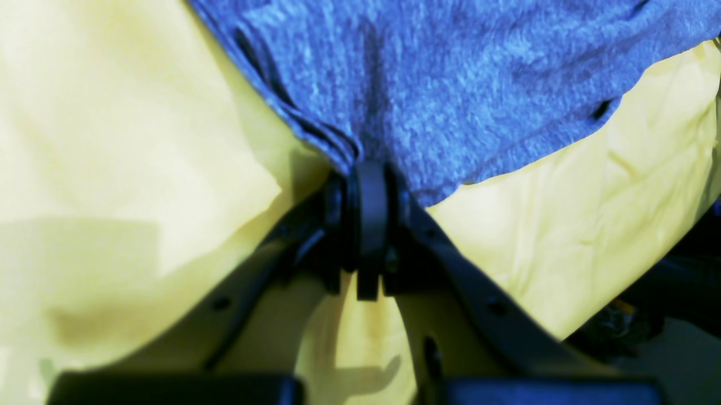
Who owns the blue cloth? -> I can't tell from the photo who owns it.
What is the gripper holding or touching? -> A blue piece of cloth.
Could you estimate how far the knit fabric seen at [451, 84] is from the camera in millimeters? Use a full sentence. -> Relative to the camera, the knit fabric seen at [451, 84] sits at a depth of 126 mm.
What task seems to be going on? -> The gripper seems to be picking up or moving a piece of blue fabric, perhaps to fold it.
